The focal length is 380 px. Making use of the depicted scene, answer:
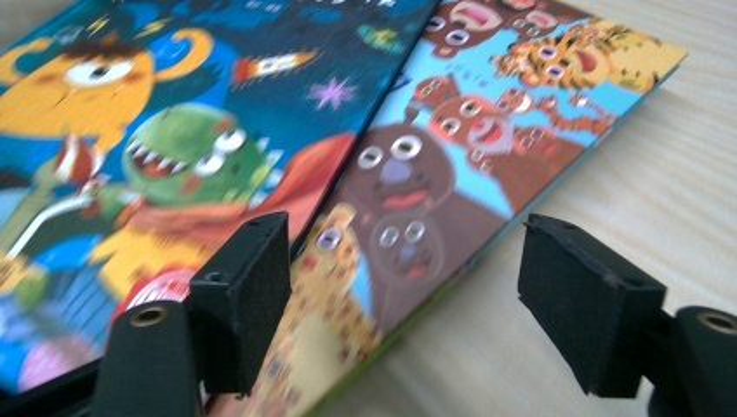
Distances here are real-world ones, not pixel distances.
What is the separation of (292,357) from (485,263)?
0.294ft

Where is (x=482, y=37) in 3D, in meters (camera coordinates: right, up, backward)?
(0.060, 0.090, -0.198)

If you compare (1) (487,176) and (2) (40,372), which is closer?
(2) (40,372)

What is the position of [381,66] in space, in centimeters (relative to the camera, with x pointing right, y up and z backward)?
(0.7, 6.8, -18.2)

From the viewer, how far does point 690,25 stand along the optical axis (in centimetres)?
23.6

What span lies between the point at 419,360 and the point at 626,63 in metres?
0.168

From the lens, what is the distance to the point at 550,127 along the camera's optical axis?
16.1 centimetres

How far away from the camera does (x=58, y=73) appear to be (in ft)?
0.642

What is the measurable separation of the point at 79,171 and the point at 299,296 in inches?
4.47

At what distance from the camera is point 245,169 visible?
0.505 feet

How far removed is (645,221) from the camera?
0.544 ft

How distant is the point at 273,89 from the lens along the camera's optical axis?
0.177 meters

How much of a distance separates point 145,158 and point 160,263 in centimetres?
5.3

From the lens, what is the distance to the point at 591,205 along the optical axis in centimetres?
17.3

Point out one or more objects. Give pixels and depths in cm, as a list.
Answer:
- blue book (174, 131): 16.7 cm
- animal-face book (452, 174): 15.1 cm

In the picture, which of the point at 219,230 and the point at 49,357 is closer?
the point at 49,357

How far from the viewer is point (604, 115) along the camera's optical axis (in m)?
0.162
